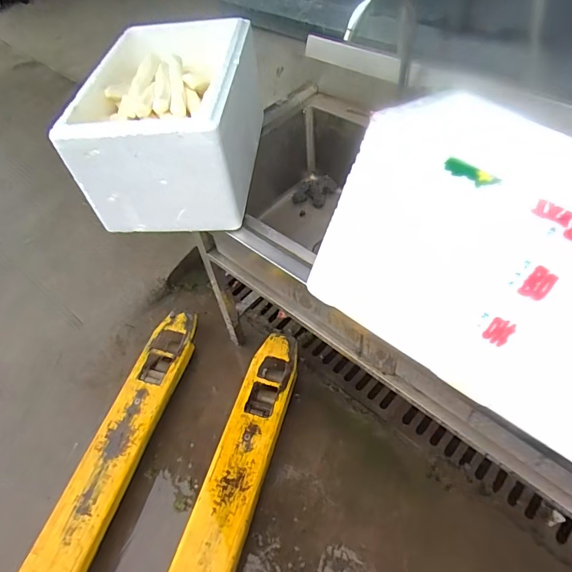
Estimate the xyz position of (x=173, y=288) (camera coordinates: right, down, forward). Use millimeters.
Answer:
(-455, 11, 1670)

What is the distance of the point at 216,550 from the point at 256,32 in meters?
1.463

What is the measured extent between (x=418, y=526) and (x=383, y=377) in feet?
1.810

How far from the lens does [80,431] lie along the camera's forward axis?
52.89 inches

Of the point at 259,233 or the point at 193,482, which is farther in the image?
the point at 193,482

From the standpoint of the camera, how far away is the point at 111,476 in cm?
114.5

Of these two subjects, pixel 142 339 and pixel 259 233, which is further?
pixel 142 339

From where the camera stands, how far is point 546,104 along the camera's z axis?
0.795 meters

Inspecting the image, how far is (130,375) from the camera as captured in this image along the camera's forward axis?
134.0 cm

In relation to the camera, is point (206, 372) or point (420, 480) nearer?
point (420, 480)

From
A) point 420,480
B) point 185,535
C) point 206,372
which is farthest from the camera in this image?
point 206,372

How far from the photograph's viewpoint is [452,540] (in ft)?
3.606

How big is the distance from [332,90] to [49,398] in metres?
1.350

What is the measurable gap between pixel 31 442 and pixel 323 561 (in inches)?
36.20

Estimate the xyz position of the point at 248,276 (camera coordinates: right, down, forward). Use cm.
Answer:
(-9.9, -2.5, 108.4)

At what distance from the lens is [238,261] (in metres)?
1.091

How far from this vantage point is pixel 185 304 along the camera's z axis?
5.407 feet

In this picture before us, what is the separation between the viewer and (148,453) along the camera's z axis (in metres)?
1.273

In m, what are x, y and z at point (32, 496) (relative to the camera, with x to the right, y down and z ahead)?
(-0.725, 0.602, 1.181)

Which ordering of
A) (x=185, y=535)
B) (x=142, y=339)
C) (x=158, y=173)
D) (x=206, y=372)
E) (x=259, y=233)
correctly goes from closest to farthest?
1. (x=158, y=173)
2. (x=259, y=233)
3. (x=185, y=535)
4. (x=206, y=372)
5. (x=142, y=339)

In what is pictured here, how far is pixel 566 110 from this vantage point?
78.2cm

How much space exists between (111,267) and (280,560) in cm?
122.3

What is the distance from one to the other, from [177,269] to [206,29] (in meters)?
0.941
